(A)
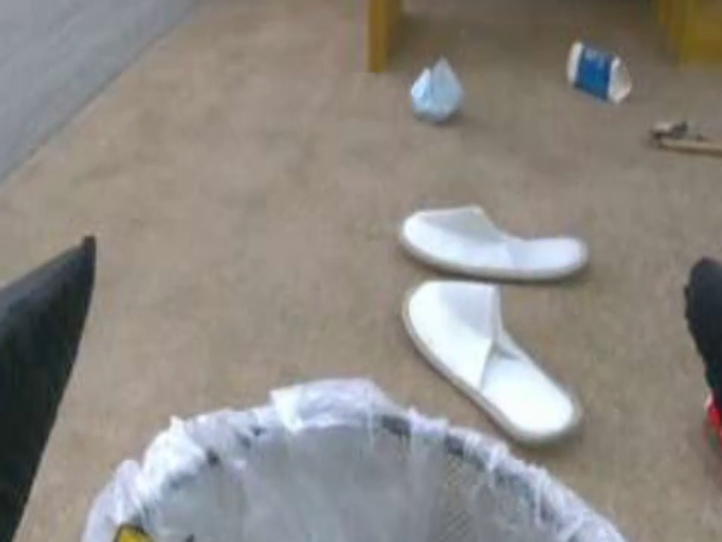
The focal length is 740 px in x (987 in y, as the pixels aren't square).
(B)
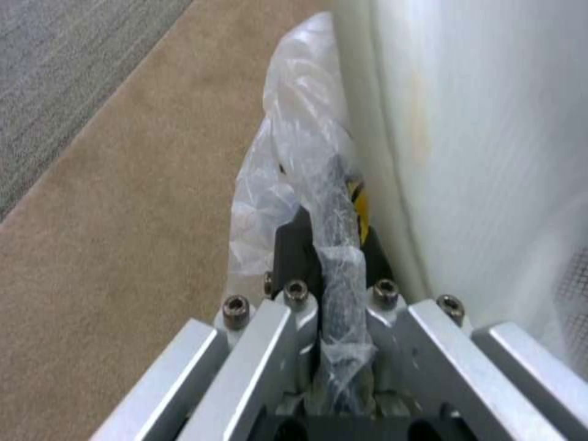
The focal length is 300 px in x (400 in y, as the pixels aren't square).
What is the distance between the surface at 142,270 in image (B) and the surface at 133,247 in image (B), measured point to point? My estimate is 3.5 centimeters.
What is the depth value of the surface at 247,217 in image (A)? The camera is 111.7 centimeters from the surface at 247,217 in image (A).
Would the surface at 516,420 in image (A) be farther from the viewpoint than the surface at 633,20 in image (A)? No.
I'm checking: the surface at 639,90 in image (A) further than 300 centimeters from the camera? No.
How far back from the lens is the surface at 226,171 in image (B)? 55.6 centimeters.
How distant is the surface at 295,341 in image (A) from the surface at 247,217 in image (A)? Roughly 27.8 centimeters in a straight line.
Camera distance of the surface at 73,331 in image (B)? Close to 38.3 centimeters.
